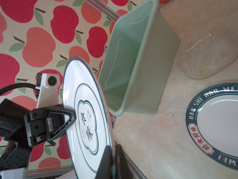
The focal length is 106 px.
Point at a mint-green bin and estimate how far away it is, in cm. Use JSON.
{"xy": [138, 65], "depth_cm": 29.7}
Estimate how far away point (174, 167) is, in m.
0.33
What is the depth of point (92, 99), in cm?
13.1
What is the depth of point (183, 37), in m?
0.41
